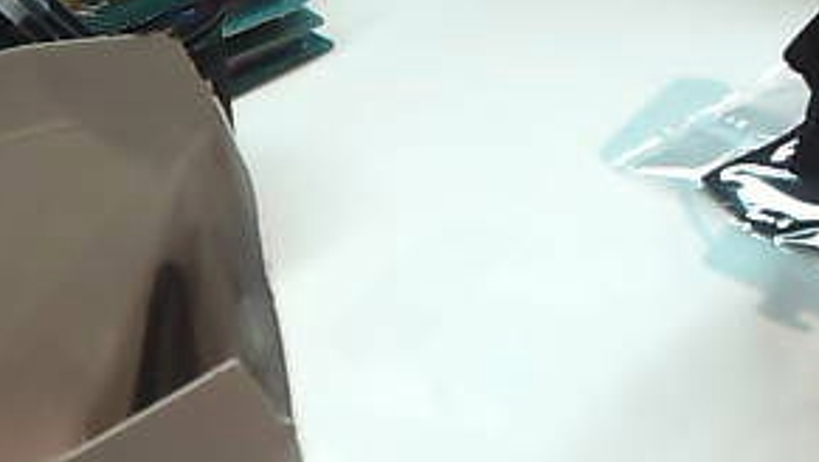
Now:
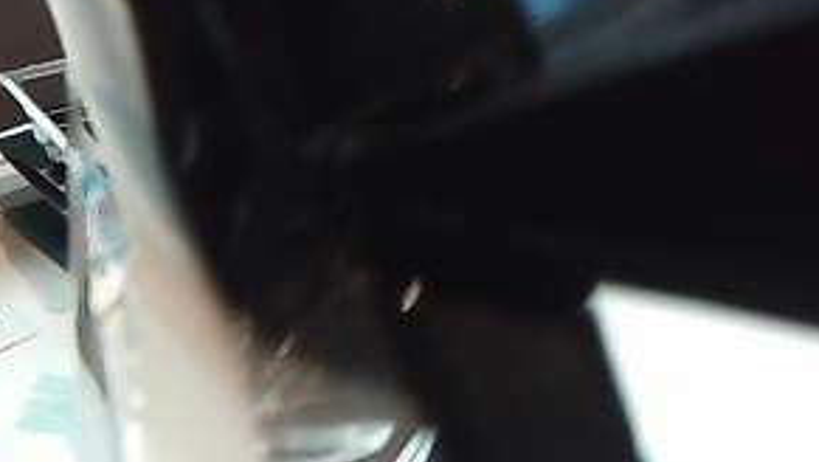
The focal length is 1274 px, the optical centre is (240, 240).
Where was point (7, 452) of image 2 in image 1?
out of view
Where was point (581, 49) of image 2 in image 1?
moved
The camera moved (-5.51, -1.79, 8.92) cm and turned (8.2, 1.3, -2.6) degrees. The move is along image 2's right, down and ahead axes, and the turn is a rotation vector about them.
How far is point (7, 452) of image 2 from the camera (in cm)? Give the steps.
Same point in image 1: out of view, so can't triangulate
Depth ≈ 49.1 cm
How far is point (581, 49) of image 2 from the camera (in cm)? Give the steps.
Same point in image 1: it moved, so can't triangulate
Depth ≈ 14.4 cm
